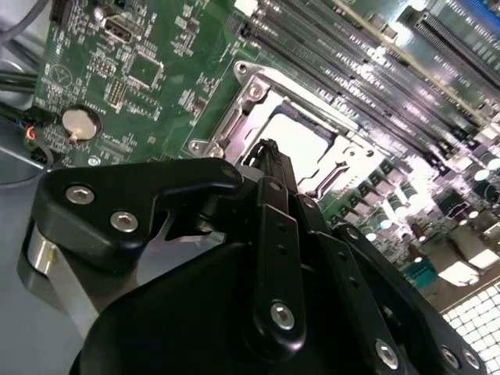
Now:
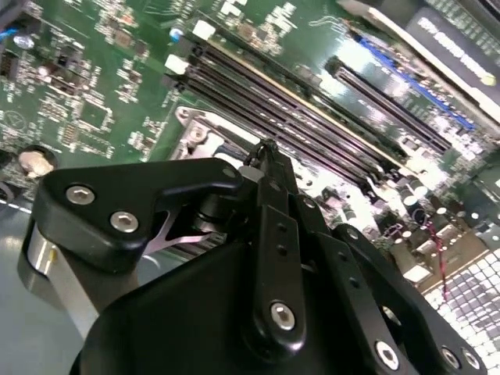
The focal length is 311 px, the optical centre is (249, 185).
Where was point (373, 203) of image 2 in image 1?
[442, 176]
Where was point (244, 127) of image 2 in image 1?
[305, 86]
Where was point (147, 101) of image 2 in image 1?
[203, 55]
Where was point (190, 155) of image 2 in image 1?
[245, 116]
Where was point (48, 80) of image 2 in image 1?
[102, 26]
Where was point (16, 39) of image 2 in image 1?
out of view
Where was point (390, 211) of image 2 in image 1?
[454, 189]
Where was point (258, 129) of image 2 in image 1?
[322, 87]
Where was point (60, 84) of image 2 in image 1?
[117, 30]
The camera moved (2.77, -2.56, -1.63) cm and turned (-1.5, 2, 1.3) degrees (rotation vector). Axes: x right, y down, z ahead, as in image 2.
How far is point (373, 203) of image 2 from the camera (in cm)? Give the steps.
In image 1: (442, 176)
Lens distortion: small
Without the rotation = (442, 176) rotated by (1.5, -2, -1.3) degrees = (427, 164)
Disparity in x = 427 - 373 = 54 px
Pixels from centre = 427 - 249 = 178 px
Depth = (focal length * move right - pixels from centre * move ahead) / disparity = (311 * 2.77 - 178 * (-1.63)) / 54 = (861.47 - (-290.14)) / 54 = 1151.61 / 54 = 21.3 cm
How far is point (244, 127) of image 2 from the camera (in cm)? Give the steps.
In image 1: (305, 86)
Lens distortion: small
Without the rotation = (305, 86) rotated by (1.5, -2, -1.3) degrees = (292, 76)
Disparity in y = 76 - 127 = -51 px
Pixels from centre = 76 - 185 = -109 px
Depth = (focal length * move down - pixels from centre * move ahead) / disparity = (311 * (-2.56) - (-109) * (-1.63)) / (-51) = (-796.16 - 177.67) / (-51) = -973.83 / (-51) = 19.1 cm
